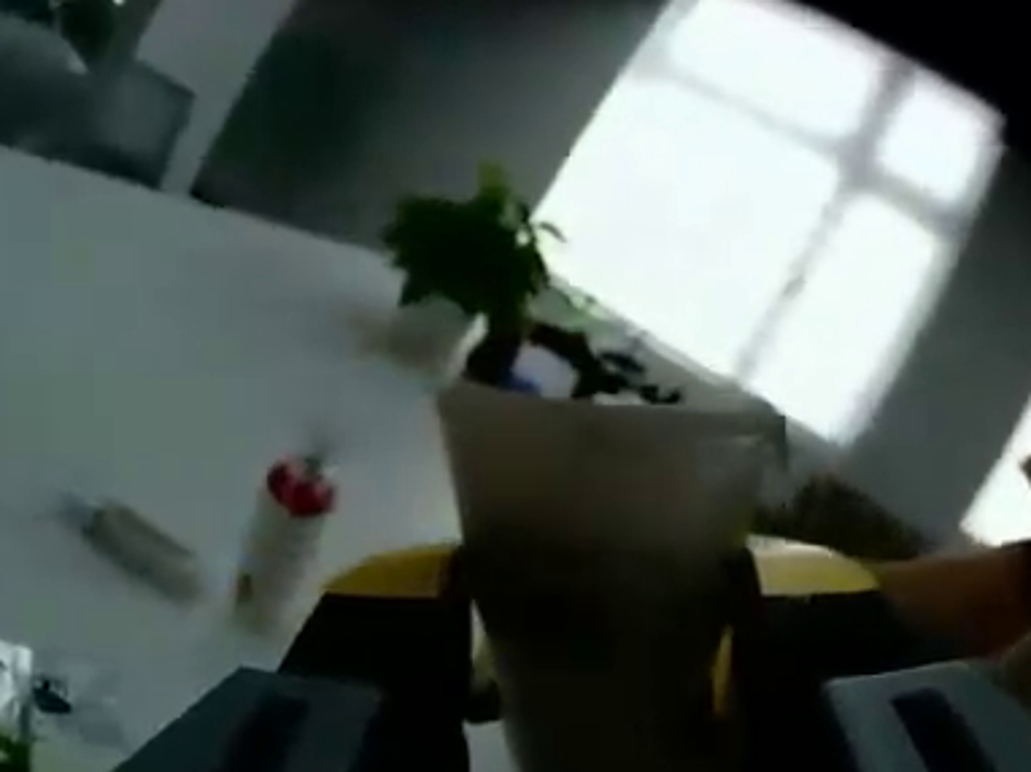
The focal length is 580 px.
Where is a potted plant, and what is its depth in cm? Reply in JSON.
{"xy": [468, 257], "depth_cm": 105.5}
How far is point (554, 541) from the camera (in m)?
0.095
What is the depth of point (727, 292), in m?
2.349
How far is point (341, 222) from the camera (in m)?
2.838
